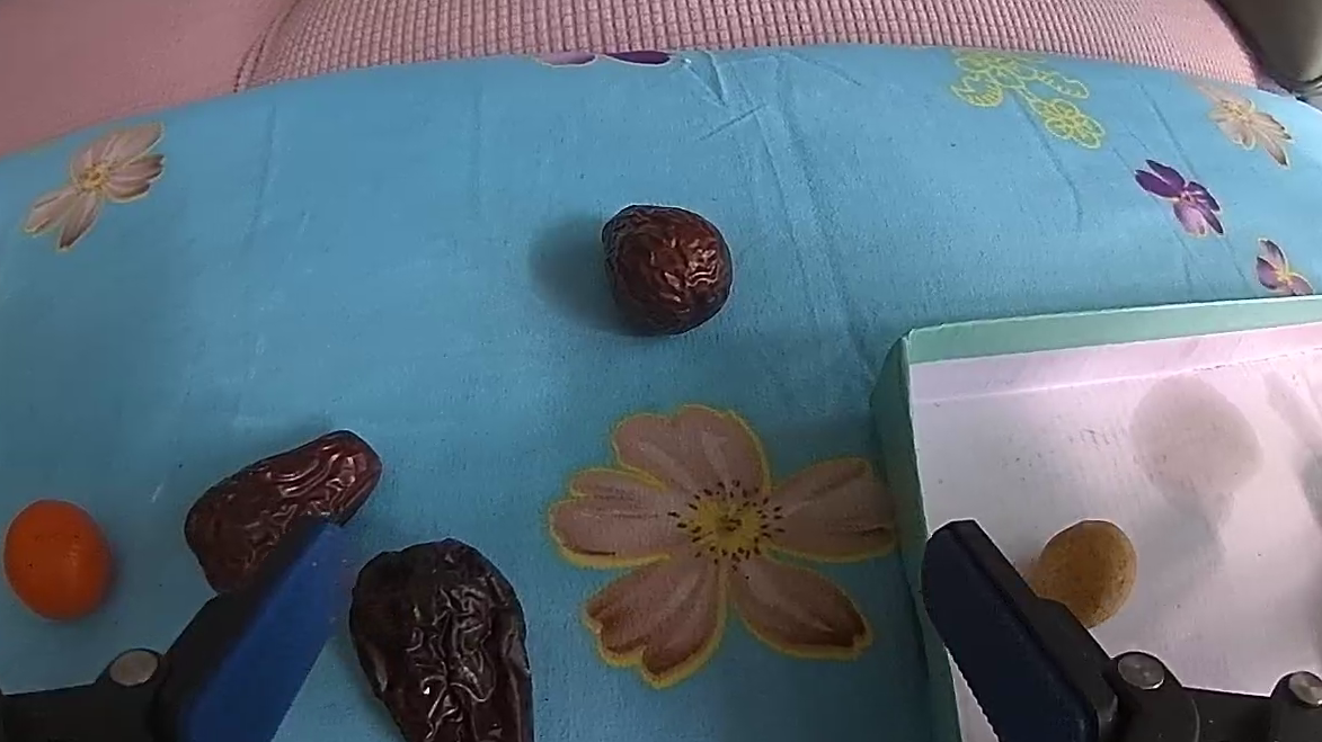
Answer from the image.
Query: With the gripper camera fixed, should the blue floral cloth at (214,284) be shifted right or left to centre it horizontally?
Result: Right.
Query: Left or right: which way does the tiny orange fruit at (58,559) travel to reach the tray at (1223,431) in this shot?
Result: Right.
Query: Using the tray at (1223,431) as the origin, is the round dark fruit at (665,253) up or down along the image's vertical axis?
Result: Up.
